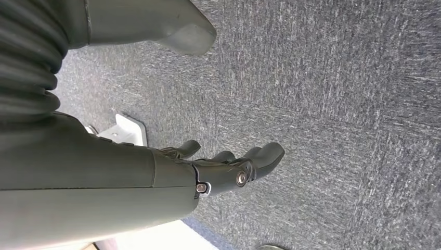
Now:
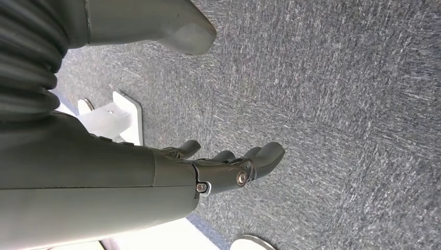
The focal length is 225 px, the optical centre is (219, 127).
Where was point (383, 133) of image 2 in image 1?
[393, 120]
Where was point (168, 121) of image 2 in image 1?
[173, 136]
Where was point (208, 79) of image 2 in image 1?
[208, 89]
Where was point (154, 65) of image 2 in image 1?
[153, 83]
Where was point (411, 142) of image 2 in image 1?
[425, 126]
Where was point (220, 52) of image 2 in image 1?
[218, 61]
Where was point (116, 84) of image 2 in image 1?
[118, 107]
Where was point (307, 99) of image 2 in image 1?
[310, 96]
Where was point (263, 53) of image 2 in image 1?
[260, 56]
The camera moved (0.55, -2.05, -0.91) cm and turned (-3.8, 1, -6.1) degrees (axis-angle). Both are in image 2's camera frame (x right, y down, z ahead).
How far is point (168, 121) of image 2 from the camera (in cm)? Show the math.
Match in image 1: (173, 136)
Lens distortion: small
Corrected for the turn = (173, 136) rotated by (3.8, -1, 6.1) degrees = (169, 116)
Parallax in y = 116 - 121 = -5 px, too small to triangulate
Depth by eye ≈ 108.1 cm
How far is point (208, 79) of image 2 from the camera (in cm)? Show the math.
Match in image 1: (208, 89)
Lens distortion: small
Corrected for the turn = (208, 89) rotated by (3.8, -1, 6.1) degrees = (209, 72)
Parallax in y = 72 - 79 = -7 px, too small to triangulate
Depth by eye ≈ 82.5 cm
